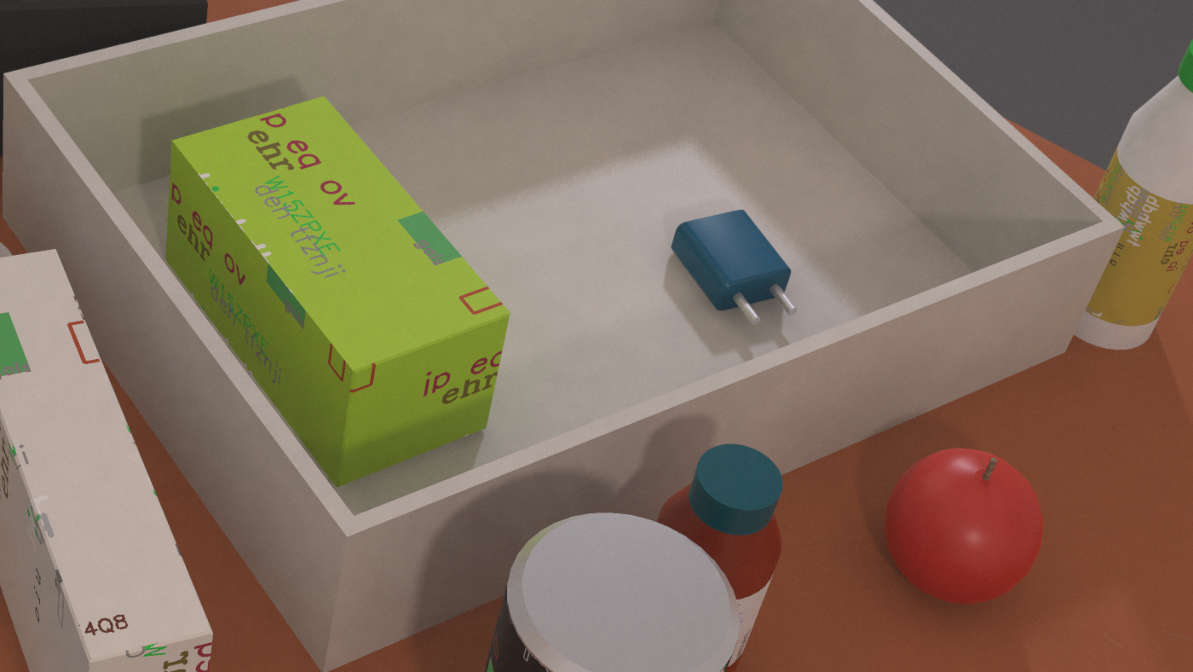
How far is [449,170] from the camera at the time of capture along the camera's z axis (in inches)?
38.59

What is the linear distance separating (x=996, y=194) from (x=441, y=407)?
11.18 inches

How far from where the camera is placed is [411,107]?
1007 millimetres

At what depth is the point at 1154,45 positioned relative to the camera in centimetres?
275.2

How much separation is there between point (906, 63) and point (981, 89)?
165.6 centimetres

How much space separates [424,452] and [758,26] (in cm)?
32.6

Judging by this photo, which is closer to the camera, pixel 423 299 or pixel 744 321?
pixel 423 299

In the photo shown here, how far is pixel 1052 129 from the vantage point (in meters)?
2.584

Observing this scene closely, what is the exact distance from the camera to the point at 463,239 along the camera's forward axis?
95.0 cm

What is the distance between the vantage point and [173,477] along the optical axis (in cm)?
82.9

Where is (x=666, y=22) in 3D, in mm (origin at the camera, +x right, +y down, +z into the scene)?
(34, -153, 1078)

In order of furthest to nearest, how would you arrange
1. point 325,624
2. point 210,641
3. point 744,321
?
point 744,321 → point 325,624 → point 210,641

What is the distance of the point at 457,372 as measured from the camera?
2.727ft

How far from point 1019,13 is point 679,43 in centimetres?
175.2

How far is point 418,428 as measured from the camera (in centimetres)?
84.2

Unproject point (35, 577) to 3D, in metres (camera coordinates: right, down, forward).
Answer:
(-0.181, 0.078, 0.714)

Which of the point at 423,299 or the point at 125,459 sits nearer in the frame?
the point at 125,459
